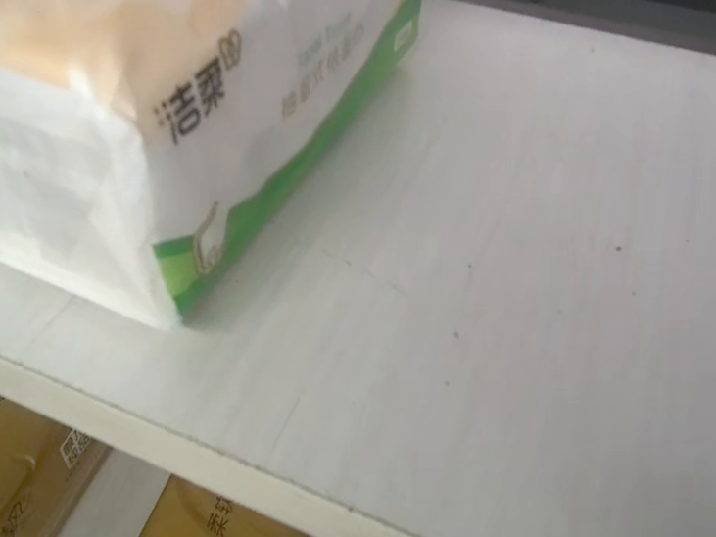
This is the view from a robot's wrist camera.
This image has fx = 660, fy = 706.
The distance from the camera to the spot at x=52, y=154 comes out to 11 centimeters.
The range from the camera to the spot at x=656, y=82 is 23 centimeters.
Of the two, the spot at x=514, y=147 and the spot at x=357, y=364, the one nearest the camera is the spot at x=357, y=364.
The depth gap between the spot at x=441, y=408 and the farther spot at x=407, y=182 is 5 centimeters.
